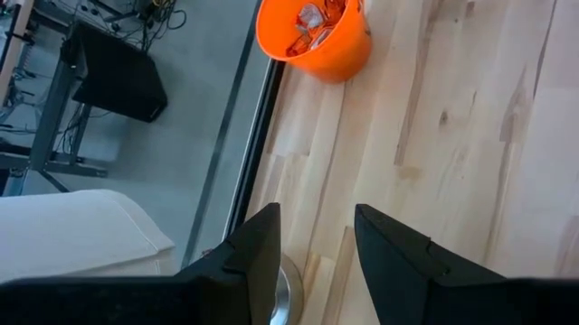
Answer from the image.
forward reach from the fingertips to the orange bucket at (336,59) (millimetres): 313
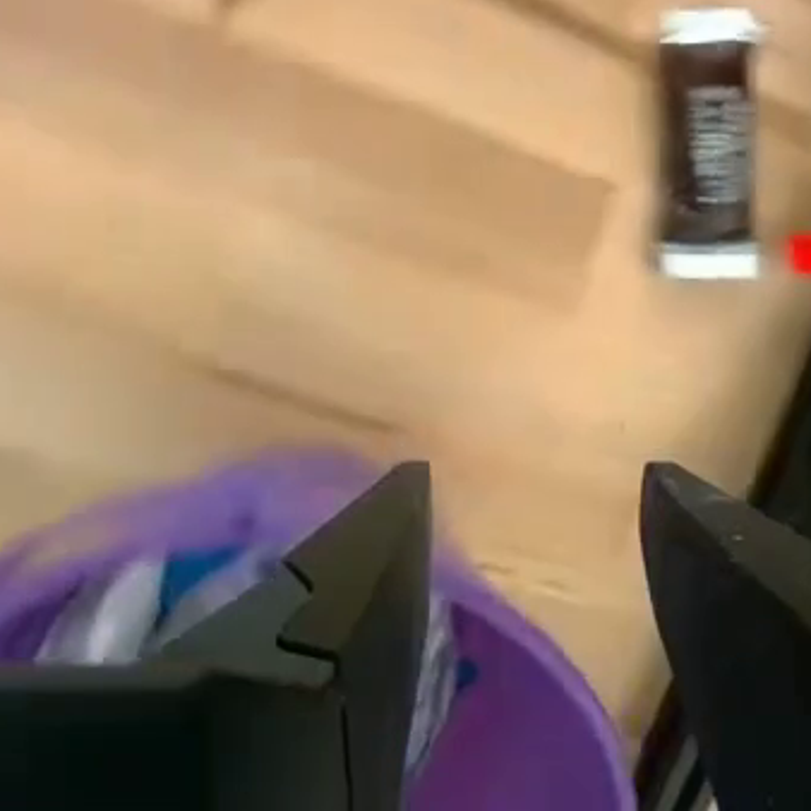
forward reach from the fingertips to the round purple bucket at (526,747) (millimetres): 59
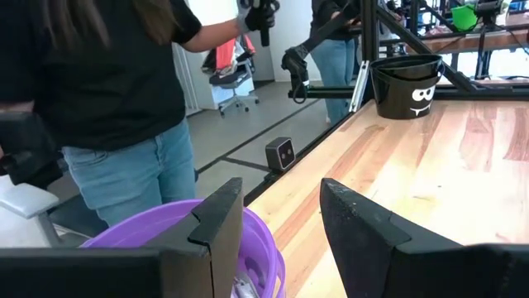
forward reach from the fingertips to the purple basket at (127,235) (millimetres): 79
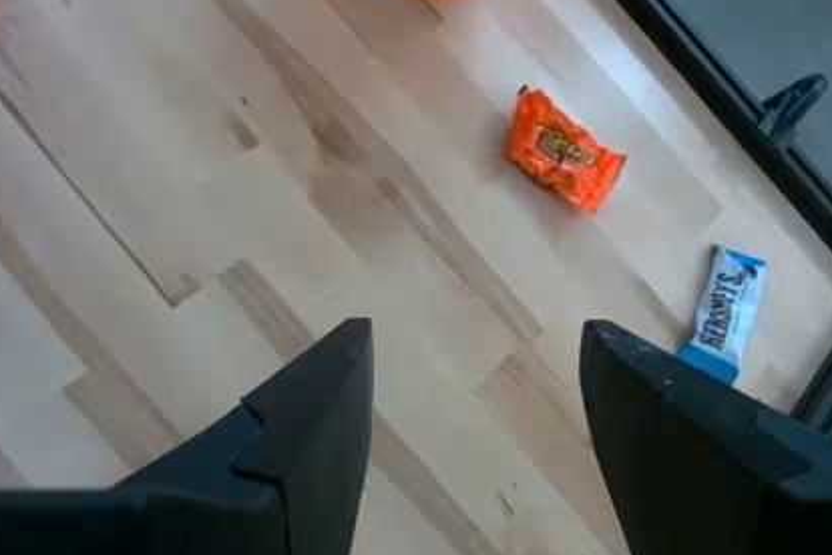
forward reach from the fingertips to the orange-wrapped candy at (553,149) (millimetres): 286
